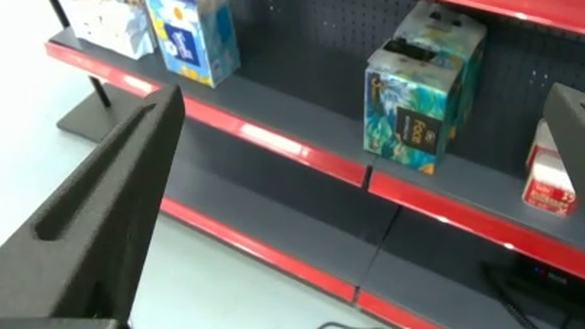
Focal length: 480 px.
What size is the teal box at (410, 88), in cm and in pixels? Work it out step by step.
True size ≈ 19.3 cm
Edges: (391, 158), (422, 49)
Size in the image = sqrt((422 - 391)^2 + (158 - 49)^2) = 113 px
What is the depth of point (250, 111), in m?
0.904
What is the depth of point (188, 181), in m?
1.219
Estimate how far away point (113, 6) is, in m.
0.982
